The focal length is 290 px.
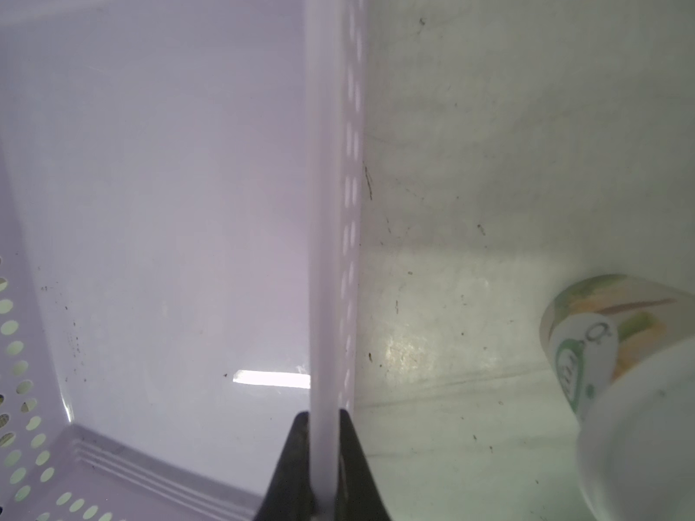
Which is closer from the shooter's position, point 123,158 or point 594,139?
point 594,139

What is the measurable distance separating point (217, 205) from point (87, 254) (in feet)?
0.344

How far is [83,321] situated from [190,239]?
0.378 feet

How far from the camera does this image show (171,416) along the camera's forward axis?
19.4 cm

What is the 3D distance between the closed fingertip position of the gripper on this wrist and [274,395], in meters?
0.088

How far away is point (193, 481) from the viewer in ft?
0.669

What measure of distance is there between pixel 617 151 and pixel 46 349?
13.63 inches

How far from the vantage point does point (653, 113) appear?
0.109 m

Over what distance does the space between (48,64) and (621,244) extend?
28.1 centimetres

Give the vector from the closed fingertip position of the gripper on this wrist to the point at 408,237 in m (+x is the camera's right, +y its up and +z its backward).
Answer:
(0.036, 0.060, -0.042)

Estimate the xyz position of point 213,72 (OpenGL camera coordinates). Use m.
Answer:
(-0.062, 0.081, -0.129)

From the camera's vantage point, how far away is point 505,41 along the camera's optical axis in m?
0.111

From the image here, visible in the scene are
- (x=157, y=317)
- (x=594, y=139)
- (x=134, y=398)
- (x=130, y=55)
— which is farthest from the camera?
(x=134, y=398)

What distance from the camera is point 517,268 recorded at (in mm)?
131

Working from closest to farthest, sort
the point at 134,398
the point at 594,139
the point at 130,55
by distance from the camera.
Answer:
the point at 594,139, the point at 130,55, the point at 134,398

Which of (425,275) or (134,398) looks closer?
(425,275)

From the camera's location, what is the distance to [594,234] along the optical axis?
0.122m

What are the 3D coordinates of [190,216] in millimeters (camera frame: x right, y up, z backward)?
(-85, 22, -150)

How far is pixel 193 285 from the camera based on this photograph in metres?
0.161

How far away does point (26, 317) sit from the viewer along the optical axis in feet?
0.604

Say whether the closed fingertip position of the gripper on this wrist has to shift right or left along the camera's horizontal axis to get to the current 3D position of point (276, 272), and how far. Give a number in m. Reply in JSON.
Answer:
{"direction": "left", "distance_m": 0.030}

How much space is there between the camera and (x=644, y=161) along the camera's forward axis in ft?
0.371

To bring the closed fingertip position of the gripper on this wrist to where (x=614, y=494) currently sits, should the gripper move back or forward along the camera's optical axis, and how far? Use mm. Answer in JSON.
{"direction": "back", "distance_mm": 17}

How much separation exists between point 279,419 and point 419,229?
0.439ft

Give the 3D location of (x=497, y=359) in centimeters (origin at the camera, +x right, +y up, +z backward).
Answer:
(7.0, -4.4, -14.4)

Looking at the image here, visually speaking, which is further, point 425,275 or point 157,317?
point 157,317

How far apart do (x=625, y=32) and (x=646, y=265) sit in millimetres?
77
